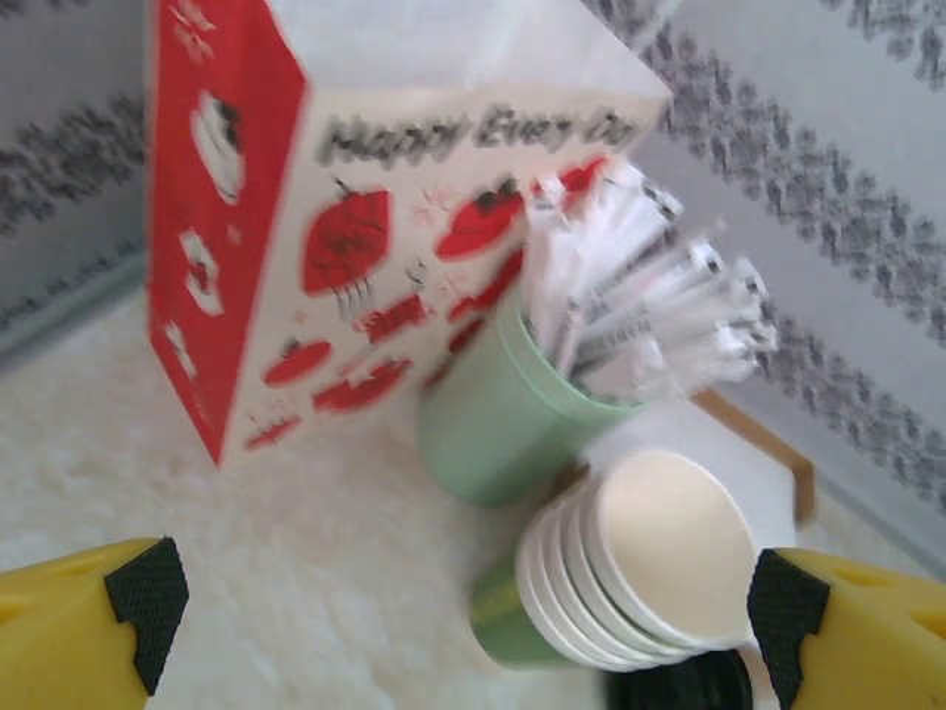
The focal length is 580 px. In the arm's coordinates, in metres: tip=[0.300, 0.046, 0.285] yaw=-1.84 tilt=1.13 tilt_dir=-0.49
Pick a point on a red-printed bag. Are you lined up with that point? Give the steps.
Red-printed bag: at (336, 203)
Spot straight below the gripper: (235, 707)
Gap right in the picture ≈ -0.025 m (measured in the arm's xy plane; from this camera angle, the point appears right of the landing spot)
Gap up in the picture ≈ 0.144 m
Picture right, in the arm's axes = (cos(yaw), sin(yaw)) = (cos(-1.84), sin(-1.84)) = (-0.266, -0.964)
Picture up, in the arm's axes = (-sin(yaw), cos(yaw)) = (0.964, -0.266)
Move = gap right * picture right + gap up * picture up = -0.025 * (-0.266, -0.964) + 0.144 * (0.964, -0.266) = (0.145, -0.014) m
Target = tip + move = (0.300, 0.046) + (0.145, -0.014) = (0.445, 0.032) m
Length of the move = sqrt(0.145^2 + (-0.014)^2) = 0.146 m
Lined up (within 0.02 m)? 0.146 >= 0.02, so no
